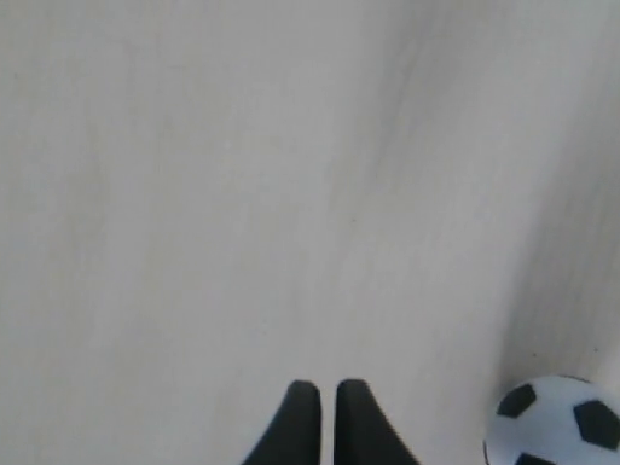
The ball: how do the jaws need to move on all three axes to get there (m)?
Answer: 0.05 m right / 0.01 m down / 0.00 m forward
